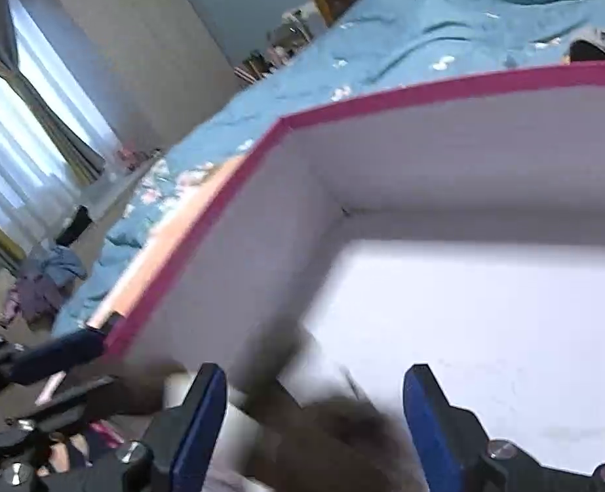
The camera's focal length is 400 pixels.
(1) Need the closer of the point at <79, 146> and the point at <5, 319> to the camera.
Solution: The point at <5, 319>
(2) Check if the point at <196, 70> is closer to camera than the point at <489, 391>.
Solution: No
(3) Depth estimate for the point at <38, 13>, please.
Solution: About 1.74 meters
